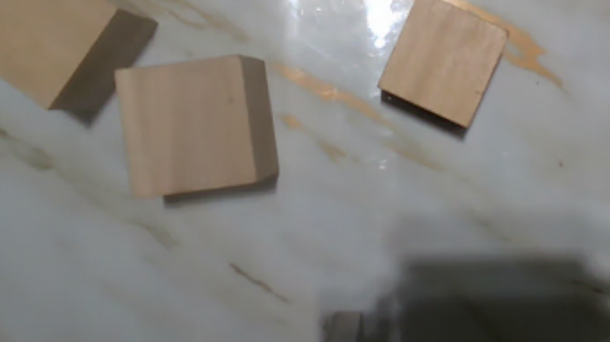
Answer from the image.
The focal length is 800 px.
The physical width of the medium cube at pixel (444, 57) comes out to 0.05 m.
